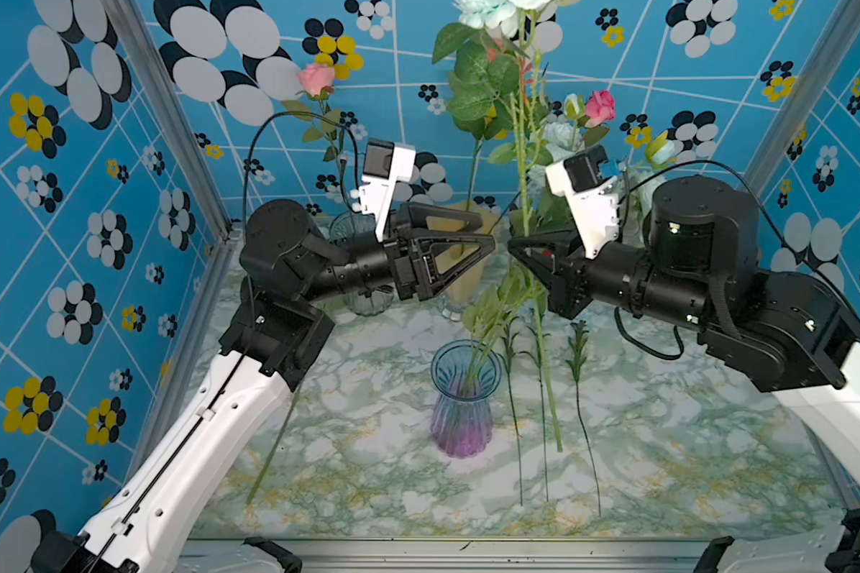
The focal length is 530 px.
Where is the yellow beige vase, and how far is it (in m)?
(467, 290), 0.960 m
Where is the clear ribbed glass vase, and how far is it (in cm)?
(358, 226), 97.1 cm
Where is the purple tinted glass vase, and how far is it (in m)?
(465, 374), 0.779 m
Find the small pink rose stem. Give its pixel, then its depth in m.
(600, 106), 0.788 m
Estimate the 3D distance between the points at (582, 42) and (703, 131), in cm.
33.7
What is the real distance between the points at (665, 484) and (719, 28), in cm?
77.7
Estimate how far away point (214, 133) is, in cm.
107.8
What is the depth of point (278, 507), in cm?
84.0
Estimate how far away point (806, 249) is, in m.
1.010
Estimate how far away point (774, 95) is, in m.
1.015
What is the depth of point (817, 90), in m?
0.960
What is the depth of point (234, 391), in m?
0.458
